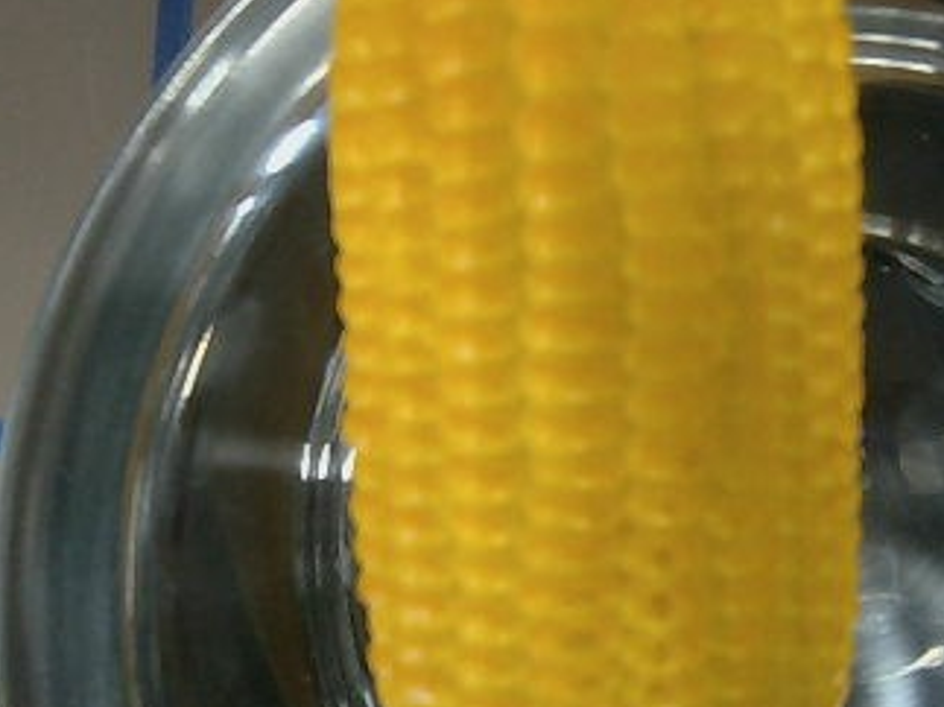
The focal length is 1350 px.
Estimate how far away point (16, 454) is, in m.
0.212
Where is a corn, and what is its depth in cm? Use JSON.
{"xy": [594, 121], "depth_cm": 10.7}
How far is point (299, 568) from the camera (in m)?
0.260
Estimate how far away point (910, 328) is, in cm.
27.5
